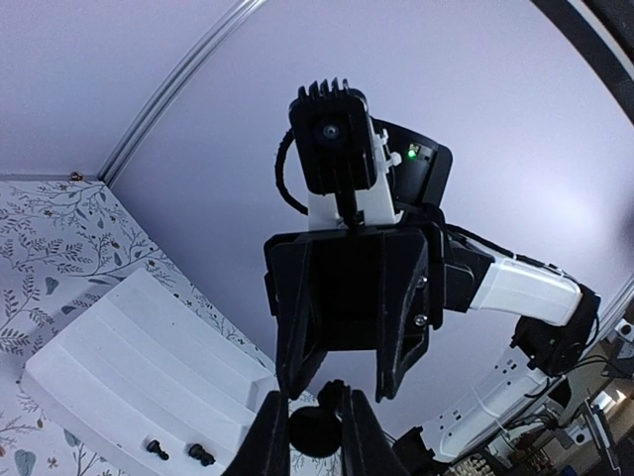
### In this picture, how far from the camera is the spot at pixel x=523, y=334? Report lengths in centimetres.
It's 39 cm away.

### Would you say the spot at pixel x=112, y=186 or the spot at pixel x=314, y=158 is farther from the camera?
The spot at pixel x=112, y=186, it's more distant.

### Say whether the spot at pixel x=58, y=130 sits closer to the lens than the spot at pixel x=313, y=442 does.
no

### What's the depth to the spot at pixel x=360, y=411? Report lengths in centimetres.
Maybe 7 cm.

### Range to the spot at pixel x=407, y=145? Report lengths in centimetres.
I'd say 23 cm.

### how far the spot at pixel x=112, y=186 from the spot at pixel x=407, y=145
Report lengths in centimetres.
Close to 67 cm.

